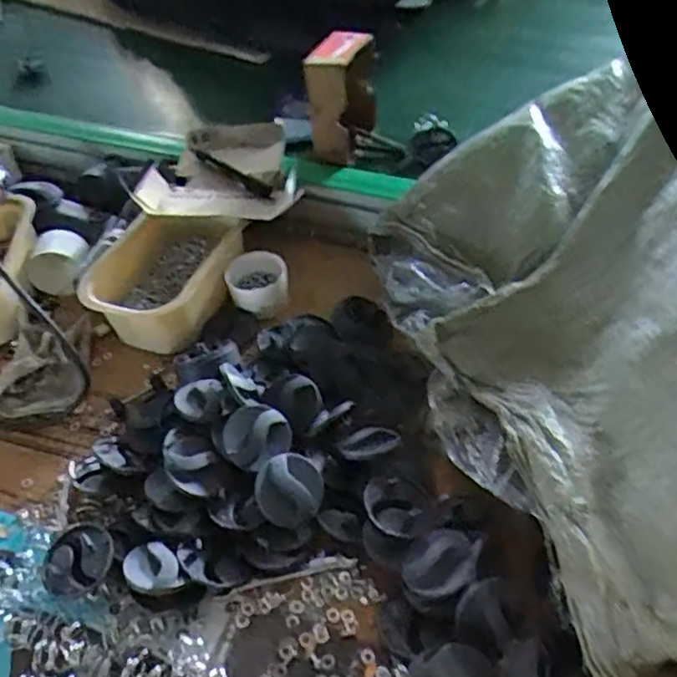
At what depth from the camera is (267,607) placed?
49.3cm

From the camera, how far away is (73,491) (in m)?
0.561

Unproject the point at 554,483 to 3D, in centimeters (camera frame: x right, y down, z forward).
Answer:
(14.4, 9.7, 42.1)

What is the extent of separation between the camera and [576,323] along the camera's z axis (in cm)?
53.6

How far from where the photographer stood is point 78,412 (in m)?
0.642

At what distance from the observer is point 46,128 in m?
0.888

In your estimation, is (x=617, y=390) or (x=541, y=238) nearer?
(x=617, y=390)

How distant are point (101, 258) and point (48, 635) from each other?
16.17 inches

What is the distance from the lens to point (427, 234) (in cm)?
65.2

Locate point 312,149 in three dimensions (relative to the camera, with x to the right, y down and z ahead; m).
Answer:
(-0.034, -0.244, 0.812)

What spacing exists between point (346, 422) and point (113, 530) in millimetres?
215

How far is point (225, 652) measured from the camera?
477 mm

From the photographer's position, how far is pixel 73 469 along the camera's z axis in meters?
0.593

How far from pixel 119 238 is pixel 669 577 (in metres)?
0.641

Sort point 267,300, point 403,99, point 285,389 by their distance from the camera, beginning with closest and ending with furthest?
point 285,389
point 267,300
point 403,99

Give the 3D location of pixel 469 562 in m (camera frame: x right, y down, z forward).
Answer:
(0.095, 0.163, 0.459)

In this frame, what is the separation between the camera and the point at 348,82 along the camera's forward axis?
73.2cm

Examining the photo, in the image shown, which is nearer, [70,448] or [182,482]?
[182,482]

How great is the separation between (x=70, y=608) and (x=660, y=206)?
589mm

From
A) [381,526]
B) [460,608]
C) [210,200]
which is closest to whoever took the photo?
[460,608]

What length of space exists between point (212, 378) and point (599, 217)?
0.385m

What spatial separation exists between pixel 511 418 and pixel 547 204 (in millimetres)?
250
